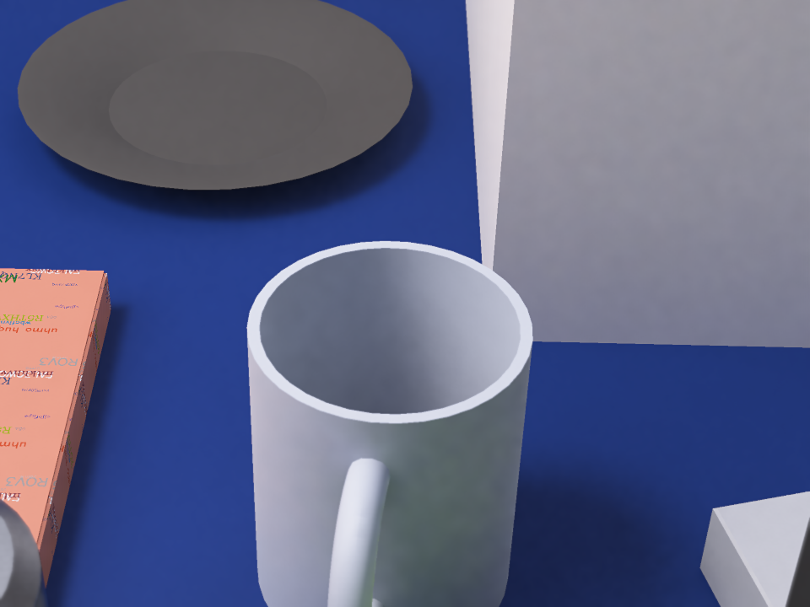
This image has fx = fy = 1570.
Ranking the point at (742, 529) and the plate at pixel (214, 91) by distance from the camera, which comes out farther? The plate at pixel (214, 91)
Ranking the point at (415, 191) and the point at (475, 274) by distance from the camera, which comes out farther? The point at (415, 191)
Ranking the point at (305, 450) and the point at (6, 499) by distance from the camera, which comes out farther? The point at (6, 499)
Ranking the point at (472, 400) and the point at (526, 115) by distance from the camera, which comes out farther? The point at (526, 115)
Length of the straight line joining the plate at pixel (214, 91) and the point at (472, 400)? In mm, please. 299 millimetres
